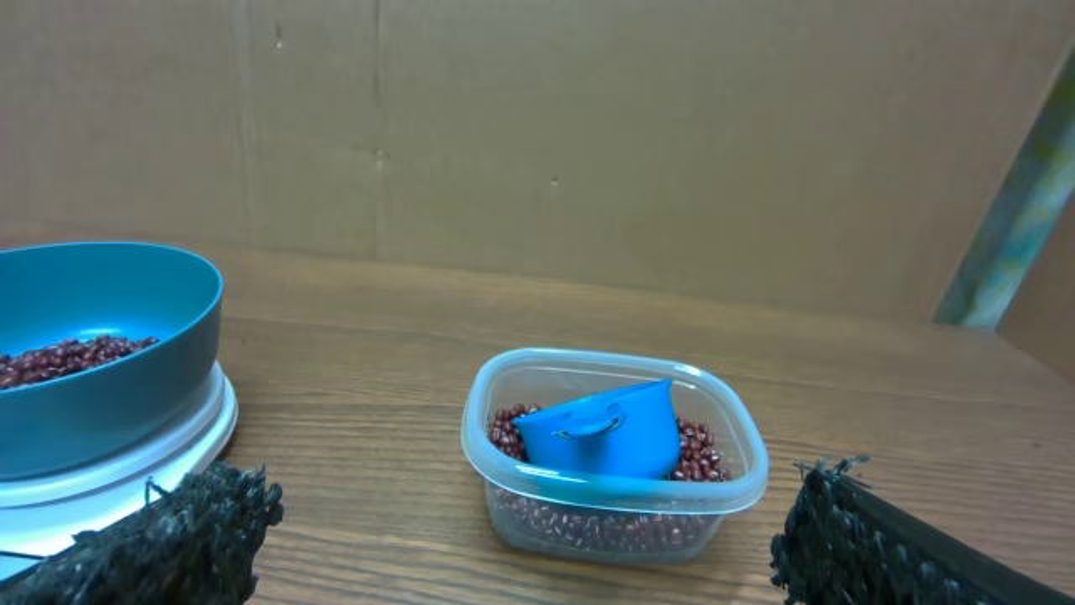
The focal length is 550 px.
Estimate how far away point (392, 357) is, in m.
0.457
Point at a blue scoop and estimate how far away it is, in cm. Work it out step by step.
Pixel: (607, 434)
Endpoints: (526, 448), (678, 426)
Size in the image = sqrt((678 - 526)^2 + (448 - 426)^2) = 154 px
Real size: about 8.0 cm
Distance = focal length * real size / size in the image = 550 * 8.0 / 154 = 28.6 cm
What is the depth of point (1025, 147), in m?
0.579
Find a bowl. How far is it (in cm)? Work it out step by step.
Pixel: (576, 515)
Endpoints: (461, 440), (767, 477)
Size in the image = sqrt((767 - 461)^2 + (477 - 440)^2) = 308 px
Real size: about 15.1 cm
Distance = focal length * real size / size in the image = 550 * 15.1 / 308 = 27.0 cm
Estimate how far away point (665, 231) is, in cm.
61.3
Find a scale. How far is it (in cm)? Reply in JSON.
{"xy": [64, 503], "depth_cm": 26.5}
